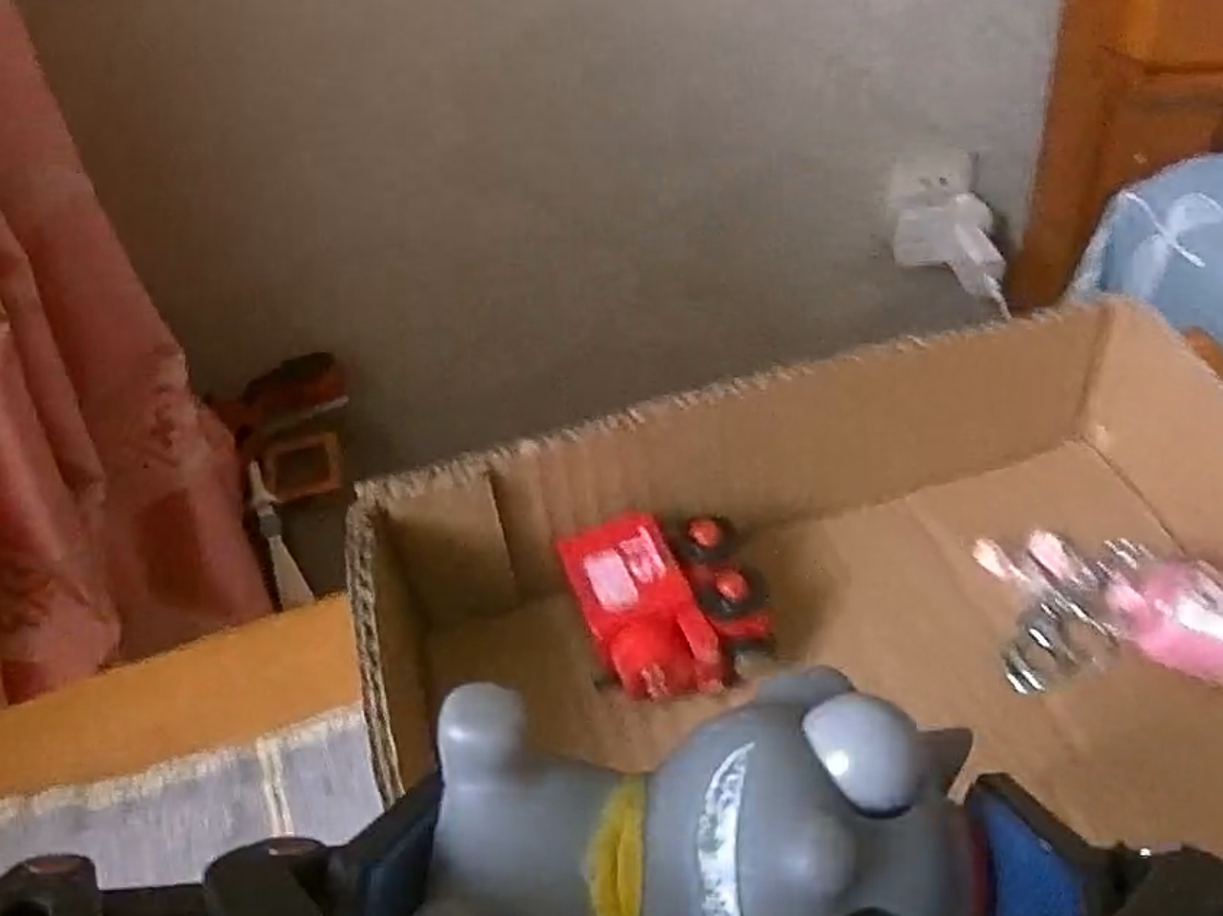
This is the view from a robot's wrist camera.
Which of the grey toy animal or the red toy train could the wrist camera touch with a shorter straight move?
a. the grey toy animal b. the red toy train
a
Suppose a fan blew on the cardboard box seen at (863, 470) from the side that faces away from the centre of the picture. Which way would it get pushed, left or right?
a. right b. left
b
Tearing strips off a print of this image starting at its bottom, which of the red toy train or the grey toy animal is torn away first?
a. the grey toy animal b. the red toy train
a
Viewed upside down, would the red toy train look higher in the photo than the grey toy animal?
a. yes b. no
b
